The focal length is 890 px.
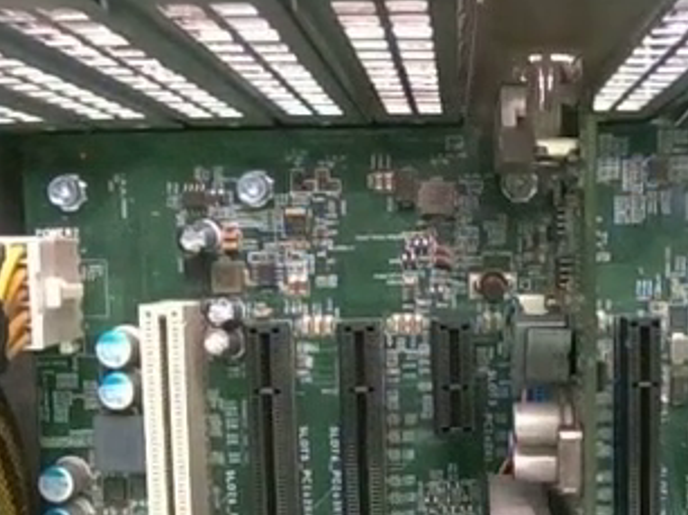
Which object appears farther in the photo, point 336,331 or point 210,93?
point 336,331

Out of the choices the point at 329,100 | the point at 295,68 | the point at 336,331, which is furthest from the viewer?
the point at 336,331

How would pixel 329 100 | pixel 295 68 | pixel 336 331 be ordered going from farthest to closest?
1. pixel 336 331
2. pixel 329 100
3. pixel 295 68

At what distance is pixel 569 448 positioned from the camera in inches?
4.97

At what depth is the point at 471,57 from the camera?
0.419 ft

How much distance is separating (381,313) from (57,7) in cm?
10.8

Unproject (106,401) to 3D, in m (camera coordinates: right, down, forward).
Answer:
(-0.051, 0.032, 0.199)

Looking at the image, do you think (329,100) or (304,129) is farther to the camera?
(304,129)

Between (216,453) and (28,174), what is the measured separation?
0.075 meters

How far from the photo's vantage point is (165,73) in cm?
14.8

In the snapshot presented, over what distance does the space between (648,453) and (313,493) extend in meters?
0.076

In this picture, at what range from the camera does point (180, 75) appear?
14.8 centimetres

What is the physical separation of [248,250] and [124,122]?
0.037 m

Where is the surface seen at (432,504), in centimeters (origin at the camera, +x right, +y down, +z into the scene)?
(2.0, 5.6, 19.7)

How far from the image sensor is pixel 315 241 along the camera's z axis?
0.661 ft

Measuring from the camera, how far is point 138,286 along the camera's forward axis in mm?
206

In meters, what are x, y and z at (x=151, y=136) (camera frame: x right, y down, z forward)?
(-0.042, -0.026, 0.206)

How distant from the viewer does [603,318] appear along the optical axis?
0.192 meters

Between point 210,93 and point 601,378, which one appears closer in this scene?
point 210,93

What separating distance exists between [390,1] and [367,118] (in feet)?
0.277

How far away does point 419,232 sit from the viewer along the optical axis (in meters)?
0.199

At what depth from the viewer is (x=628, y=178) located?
0.192m

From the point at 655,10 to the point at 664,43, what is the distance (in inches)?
0.89
